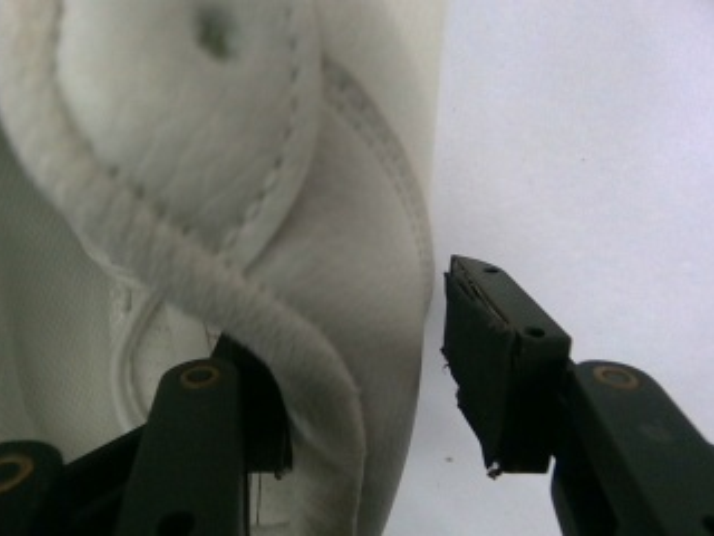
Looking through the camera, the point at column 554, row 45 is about 128 mm away.
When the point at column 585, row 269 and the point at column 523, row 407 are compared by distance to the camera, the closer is the point at column 523, row 407.
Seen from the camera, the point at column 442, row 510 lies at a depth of 166 mm.
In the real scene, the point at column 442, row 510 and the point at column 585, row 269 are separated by 93 mm, point to point.
